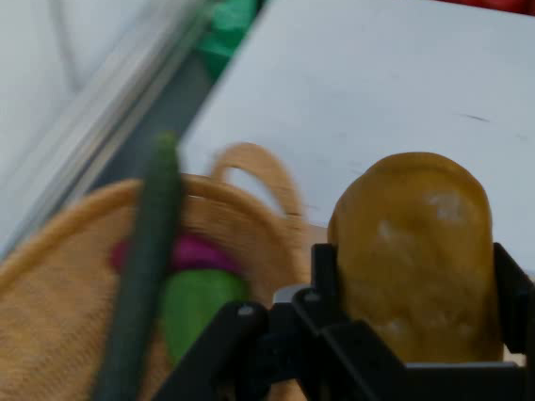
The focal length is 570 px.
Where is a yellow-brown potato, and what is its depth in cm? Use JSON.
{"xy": [411, 224], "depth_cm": 15.6}
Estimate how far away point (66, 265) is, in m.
0.50
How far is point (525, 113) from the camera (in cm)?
59.7
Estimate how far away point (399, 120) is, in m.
0.62
